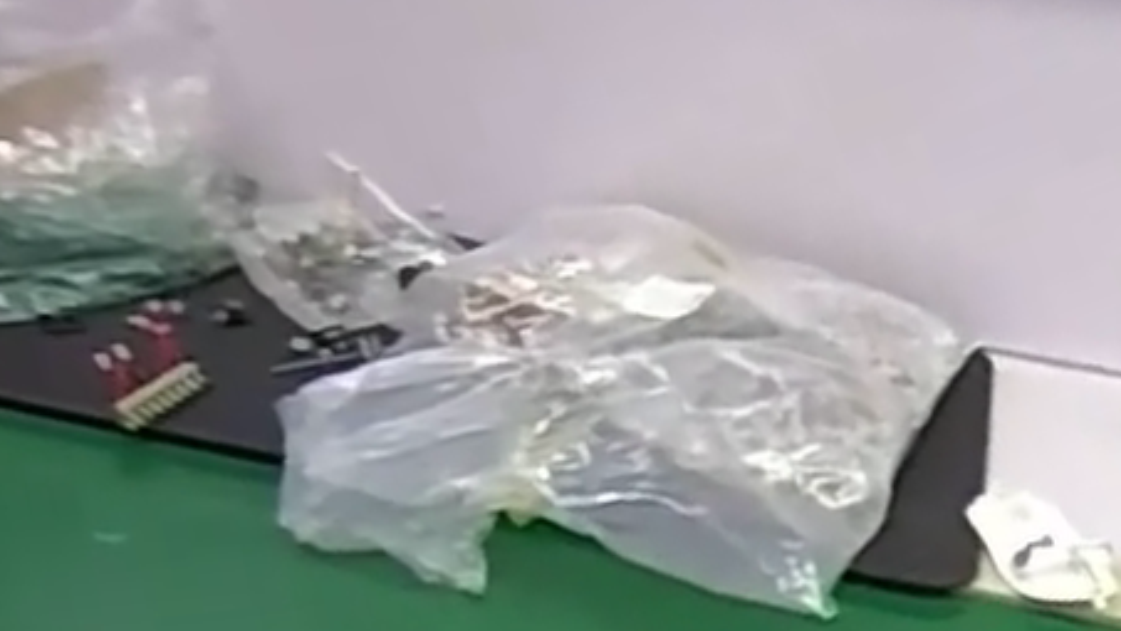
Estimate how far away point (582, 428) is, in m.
0.917
